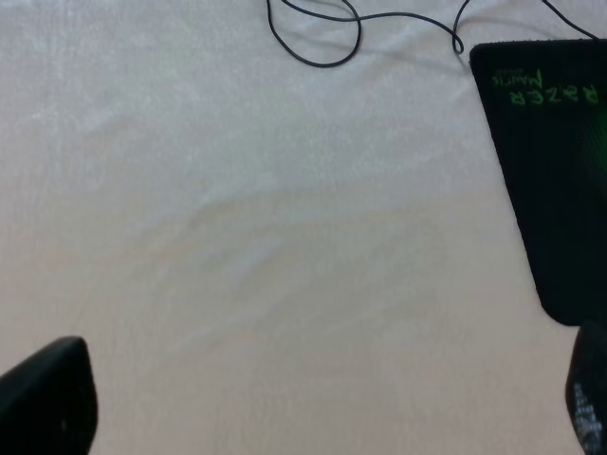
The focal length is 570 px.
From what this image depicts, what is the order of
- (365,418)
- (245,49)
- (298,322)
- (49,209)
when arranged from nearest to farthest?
(365,418), (298,322), (49,209), (245,49)

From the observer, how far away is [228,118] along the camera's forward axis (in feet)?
1.421

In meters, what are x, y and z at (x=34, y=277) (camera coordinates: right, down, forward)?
(-0.171, 0.029, 0.362)

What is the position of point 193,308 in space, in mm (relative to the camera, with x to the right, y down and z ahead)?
(-71, 48, 356)

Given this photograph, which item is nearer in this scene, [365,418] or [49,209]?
[365,418]

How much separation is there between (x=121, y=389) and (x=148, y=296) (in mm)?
58

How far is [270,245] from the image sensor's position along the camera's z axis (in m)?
0.380

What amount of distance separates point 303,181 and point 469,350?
0.158 meters

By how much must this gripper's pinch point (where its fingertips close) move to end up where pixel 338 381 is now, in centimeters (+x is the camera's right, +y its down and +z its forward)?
(1.4, 5.8, 21.4)

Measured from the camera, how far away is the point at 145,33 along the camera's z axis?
47.3cm

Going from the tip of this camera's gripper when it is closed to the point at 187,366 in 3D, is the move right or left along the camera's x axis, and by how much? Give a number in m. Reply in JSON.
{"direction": "left", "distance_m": 0.075}

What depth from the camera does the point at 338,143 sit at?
426 millimetres

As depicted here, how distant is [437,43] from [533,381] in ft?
0.930

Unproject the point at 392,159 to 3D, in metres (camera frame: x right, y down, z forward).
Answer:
(0.061, -0.052, 0.420)

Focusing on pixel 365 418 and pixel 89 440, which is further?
pixel 365 418

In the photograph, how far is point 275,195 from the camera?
1.314ft

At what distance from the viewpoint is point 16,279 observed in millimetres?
361

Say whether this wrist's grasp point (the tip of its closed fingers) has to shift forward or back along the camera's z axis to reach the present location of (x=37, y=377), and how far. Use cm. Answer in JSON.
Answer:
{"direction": "back", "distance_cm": 3.0}

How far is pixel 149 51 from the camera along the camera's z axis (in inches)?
18.24

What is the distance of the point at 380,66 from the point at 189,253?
0.220 meters

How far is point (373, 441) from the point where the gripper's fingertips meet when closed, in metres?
0.219

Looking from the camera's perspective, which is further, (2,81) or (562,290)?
(2,81)

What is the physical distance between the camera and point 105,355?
0.339 metres

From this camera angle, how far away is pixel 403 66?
0.467 meters

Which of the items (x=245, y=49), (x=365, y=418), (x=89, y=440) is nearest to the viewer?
(x=89, y=440)

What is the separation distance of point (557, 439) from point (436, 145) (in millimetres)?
212

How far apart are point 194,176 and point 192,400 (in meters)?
0.155
